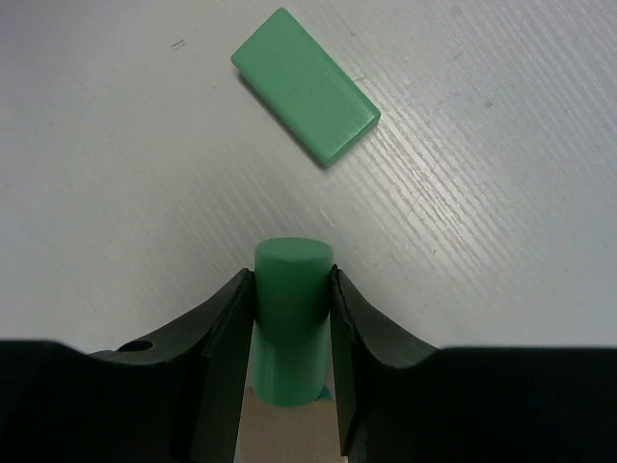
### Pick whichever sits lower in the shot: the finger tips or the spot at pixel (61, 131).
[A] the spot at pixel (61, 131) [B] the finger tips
[B]

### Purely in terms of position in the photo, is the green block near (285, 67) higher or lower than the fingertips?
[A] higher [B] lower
[A]

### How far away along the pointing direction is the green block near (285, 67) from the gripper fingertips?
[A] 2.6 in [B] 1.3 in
[A]

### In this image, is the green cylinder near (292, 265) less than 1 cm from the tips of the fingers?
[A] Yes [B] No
[B]

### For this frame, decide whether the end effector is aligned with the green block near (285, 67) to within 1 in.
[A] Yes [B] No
[B]

